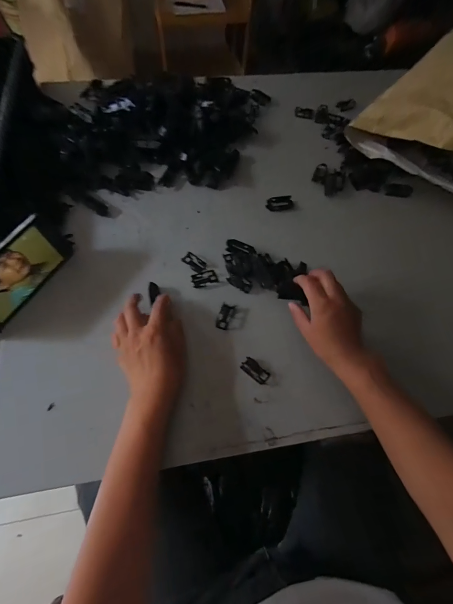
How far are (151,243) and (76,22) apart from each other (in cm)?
134.5

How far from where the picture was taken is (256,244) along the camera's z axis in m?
0.526

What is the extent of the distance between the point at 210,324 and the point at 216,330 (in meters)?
0.013

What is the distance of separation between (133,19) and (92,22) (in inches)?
6.40

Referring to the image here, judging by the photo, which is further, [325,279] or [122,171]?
[122,171]

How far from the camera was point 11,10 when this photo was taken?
5.145 feet

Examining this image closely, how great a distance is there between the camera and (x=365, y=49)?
5.550ft

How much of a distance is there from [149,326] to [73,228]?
0.809 feet

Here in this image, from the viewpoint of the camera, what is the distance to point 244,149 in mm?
606

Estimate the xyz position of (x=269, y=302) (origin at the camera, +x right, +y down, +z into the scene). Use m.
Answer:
(0.065, 0.001, 0.470)

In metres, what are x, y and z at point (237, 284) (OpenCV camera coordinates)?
(0.017, -0.027, 0.481)

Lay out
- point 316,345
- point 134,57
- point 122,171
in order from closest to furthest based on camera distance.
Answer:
point 316,345 < point 122,171 < point 134,57

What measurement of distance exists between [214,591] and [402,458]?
0.304 metres

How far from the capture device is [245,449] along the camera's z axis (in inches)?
15.22

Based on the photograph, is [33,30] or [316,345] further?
[33,30]

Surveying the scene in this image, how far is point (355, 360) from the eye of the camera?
372 mm

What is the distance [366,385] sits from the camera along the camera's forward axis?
36.1 cm

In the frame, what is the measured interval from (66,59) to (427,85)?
1372 mm

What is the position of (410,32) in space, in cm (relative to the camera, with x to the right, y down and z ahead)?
(94.1, -137.9, 158.8)

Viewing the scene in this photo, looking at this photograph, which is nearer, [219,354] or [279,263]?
[219,354]

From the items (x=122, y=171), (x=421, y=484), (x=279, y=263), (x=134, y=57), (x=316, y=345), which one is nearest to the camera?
(x=421, y=484)

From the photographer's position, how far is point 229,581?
1.331 feet

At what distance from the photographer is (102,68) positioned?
1.361 metres
